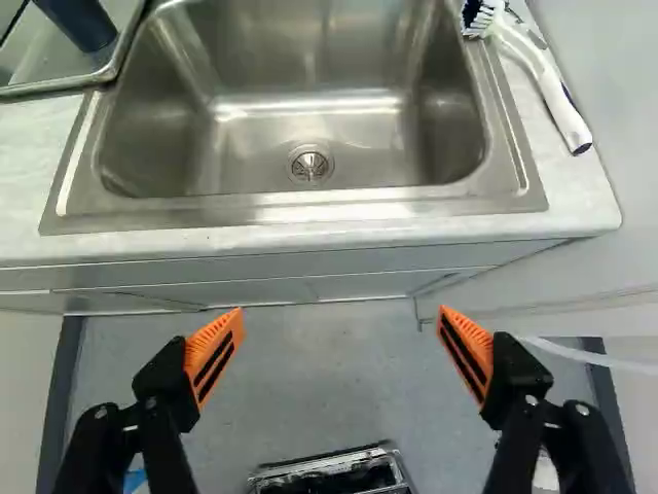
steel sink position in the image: (298, 62)
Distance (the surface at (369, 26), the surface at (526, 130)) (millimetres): 362
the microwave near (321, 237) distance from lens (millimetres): no microwave in this image
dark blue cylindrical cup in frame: 1
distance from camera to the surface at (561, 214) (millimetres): 295
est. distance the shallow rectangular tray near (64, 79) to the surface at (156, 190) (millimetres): 200
